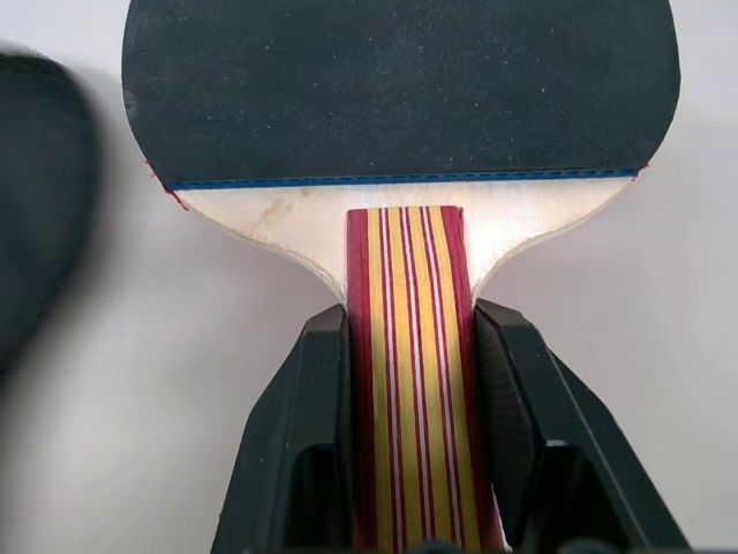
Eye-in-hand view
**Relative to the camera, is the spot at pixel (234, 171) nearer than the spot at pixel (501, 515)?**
No

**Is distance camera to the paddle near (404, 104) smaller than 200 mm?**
Yes

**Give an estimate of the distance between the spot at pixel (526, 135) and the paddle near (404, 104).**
30 mm

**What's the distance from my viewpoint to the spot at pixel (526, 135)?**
107 mm

